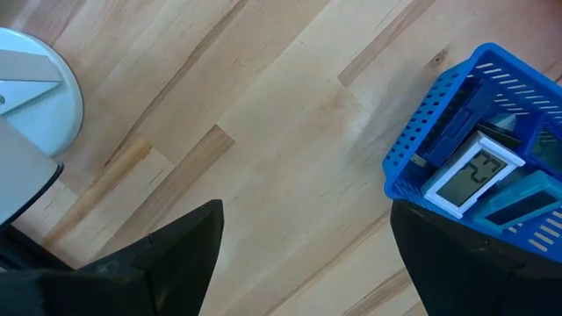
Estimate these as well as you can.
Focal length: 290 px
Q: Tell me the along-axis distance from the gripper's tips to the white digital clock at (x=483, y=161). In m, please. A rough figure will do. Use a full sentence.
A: The fingertips would come level with the white digital clock at (x=483, y=161) after a forward move of 0.10m.
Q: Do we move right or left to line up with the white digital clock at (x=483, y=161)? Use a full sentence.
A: The side of the gripper that the white digital clock at (x=483, y=161) is on is the right.
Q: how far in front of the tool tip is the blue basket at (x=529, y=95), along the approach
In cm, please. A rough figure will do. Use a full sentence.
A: For the fingertips to be even with the blue basket at (x=529, y=95), the arm must advance 10cm.
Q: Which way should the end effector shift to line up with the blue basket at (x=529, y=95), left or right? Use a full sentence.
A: To reach the blue basket at (x=529, y=95), the hand has to go right.
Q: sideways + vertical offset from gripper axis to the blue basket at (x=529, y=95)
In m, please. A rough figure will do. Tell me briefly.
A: The gripper should go 0.16m to the right and 0.03m up.
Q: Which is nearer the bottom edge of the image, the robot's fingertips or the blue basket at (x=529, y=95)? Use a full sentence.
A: The robot's fingertips are nearer the bottom of the image than the blue basket at (x=529, y=95).
